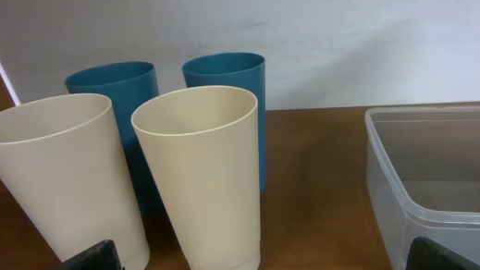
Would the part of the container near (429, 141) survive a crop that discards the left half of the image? Yes.
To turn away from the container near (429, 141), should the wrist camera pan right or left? Left.
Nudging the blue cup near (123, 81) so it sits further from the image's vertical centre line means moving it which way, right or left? Left.
